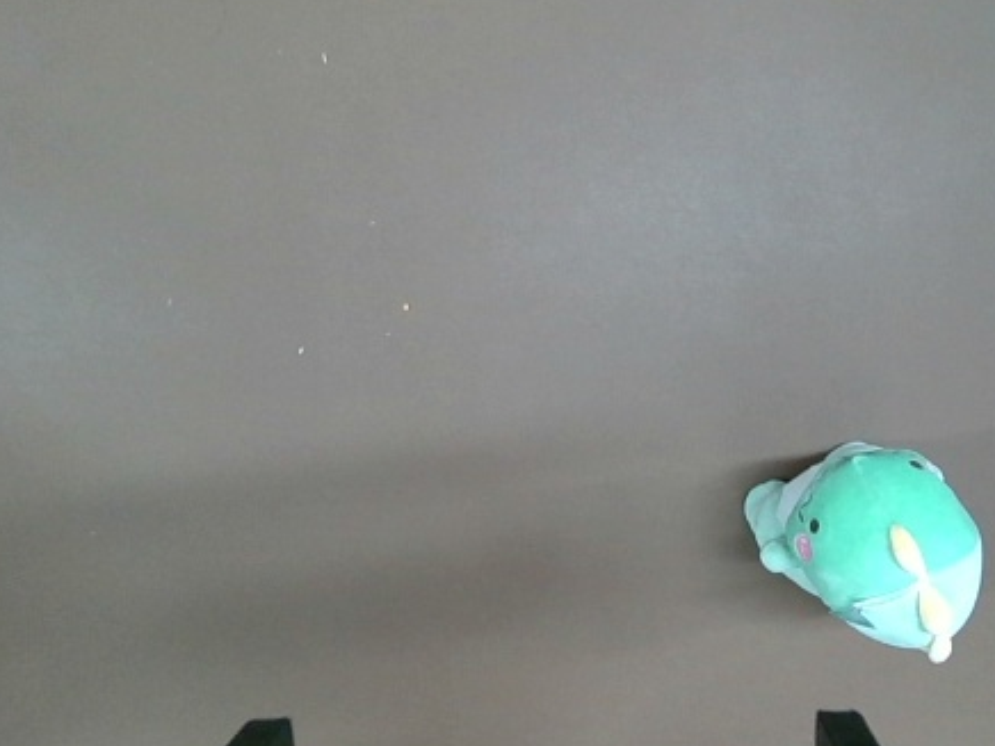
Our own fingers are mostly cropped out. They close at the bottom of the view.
How much do the fingers need to go left or right to get in line with the plush toy at 870,530?
150 millimetres to the right
What distance along the pointing axis separates the jaws from the plush toy at 870,530?
approximately 302 millimetres
